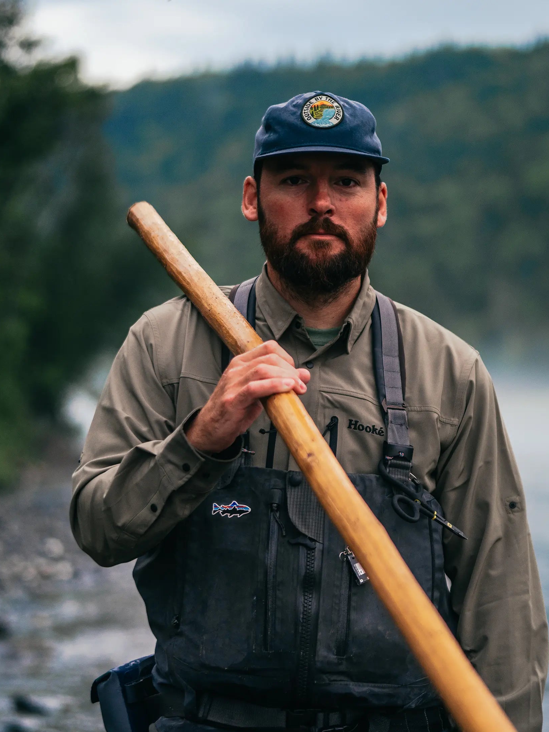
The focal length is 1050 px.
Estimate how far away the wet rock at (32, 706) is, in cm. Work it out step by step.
Opposite edges: (12, 703), (47, 707)
Actual size ≈ 24.4 cm
Apparent size = √((47 − 12)² + (707 − 703)²) = 35 px
Distance = focal length × actual size ÷ apparent size = 1050 × 24.4 ÷ 35 = 732.0 cm
